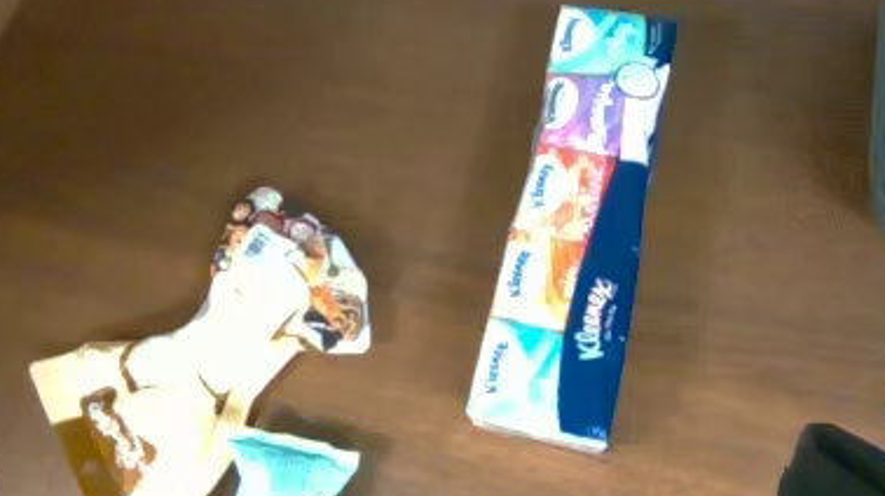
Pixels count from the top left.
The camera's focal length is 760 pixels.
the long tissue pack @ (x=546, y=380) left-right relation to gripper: Right.
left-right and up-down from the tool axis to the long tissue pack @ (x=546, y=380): Right: 7 centimeters / down: 18 centimeters.
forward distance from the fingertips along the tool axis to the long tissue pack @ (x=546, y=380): 24 centimeters.
